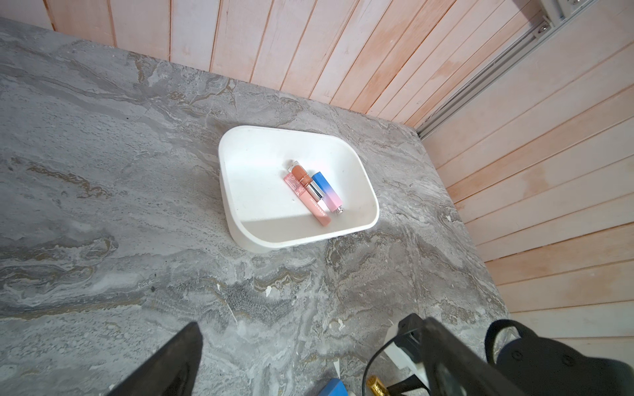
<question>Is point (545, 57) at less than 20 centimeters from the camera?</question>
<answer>no</answer>
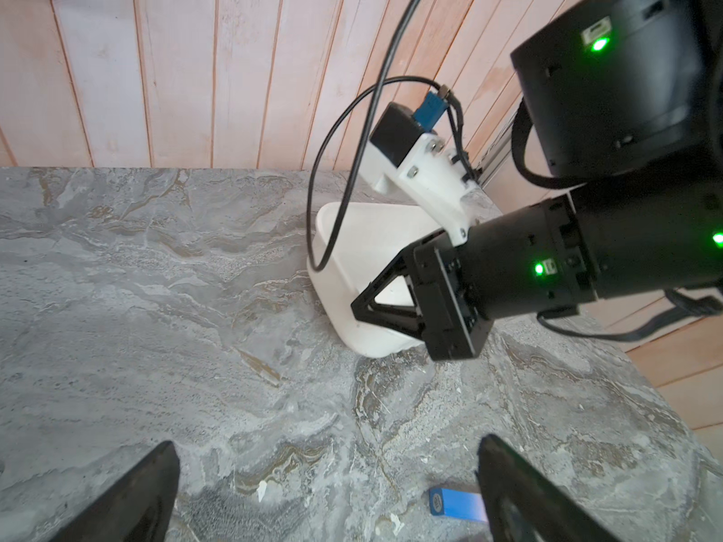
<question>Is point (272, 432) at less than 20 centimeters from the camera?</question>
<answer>no</answer>
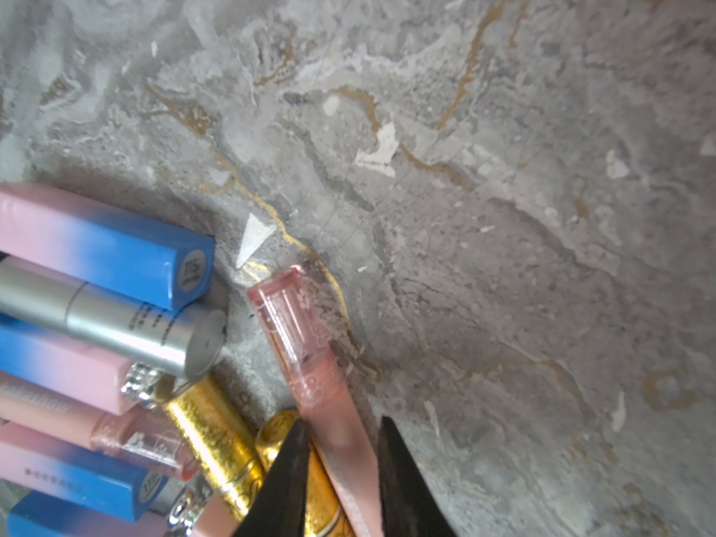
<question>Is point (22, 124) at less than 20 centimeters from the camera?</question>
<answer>yes</answer>
